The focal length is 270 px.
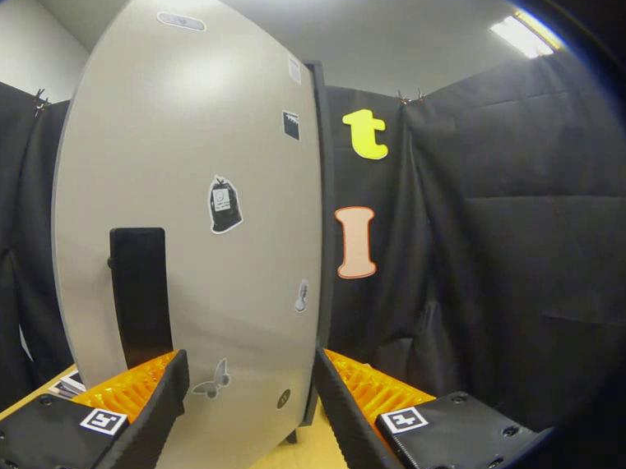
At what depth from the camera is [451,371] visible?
0.308 m

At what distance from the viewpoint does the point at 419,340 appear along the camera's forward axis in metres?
0.377

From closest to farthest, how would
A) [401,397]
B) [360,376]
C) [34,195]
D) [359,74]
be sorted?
1. [401,397]
2. [360,376]
3. [34,195]
4. [359,74]

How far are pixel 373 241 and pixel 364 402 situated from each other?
35.1cm

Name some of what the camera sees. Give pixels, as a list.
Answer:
- black handle (141, 295)

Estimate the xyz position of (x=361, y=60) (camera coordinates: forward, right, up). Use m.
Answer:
(0.583, 0.174, 0.549)

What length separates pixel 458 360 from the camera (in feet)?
1.008

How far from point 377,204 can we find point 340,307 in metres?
0.196

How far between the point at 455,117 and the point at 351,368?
0.411 meters

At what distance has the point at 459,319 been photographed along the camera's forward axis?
0.327m

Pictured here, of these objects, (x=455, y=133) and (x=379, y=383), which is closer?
(x=379, y=383)

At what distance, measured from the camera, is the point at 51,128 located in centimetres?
29.2

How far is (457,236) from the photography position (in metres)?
0.346

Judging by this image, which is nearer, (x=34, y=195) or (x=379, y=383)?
(x=379, y=383)

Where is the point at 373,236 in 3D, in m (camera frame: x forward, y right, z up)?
(0.418, 0.099, -0.002)

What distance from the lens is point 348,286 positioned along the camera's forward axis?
1.325 feet

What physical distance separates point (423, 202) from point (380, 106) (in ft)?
0.726

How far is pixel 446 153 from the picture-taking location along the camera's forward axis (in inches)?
14.14
